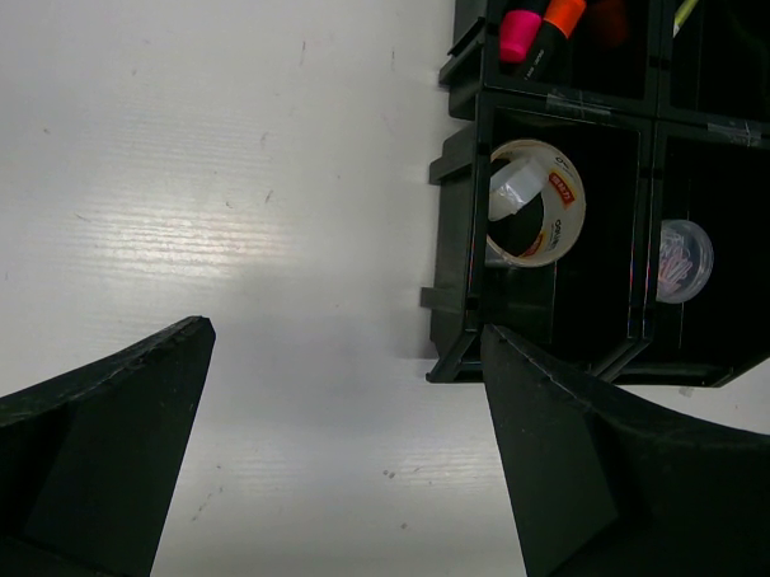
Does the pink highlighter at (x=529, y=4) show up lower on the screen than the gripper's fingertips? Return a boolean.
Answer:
False.
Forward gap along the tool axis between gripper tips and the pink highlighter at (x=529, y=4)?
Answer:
That'd be 11.8 in.
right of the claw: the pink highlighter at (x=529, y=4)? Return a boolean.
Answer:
True
